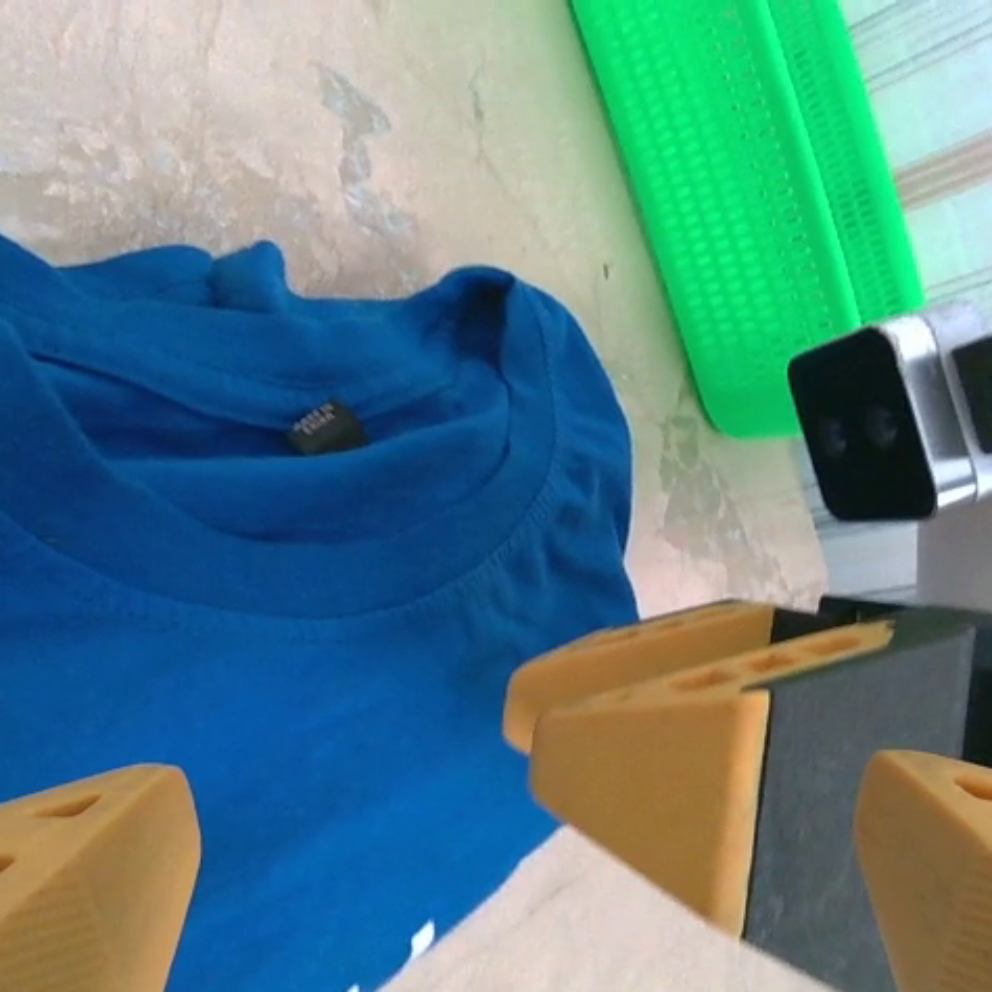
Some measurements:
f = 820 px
Q: Does the basket @ (750, 189) lie left or right of the jaws?
A: right
Q: Looking through the wrist camera, do I go up or down to face the basket @ (750, 189) head-on?
A: up
Q: Distance the end effector must still advance to come level with the t-shirt @ (168, 567), in m? Number only.
A: 0.05
Q: Range to the basket @ (750, 189), in m? Number only.
A: 0.39
Q: Is it a move to the right to line the TCP up with the t-shirt @ (168, 567)?
A: no
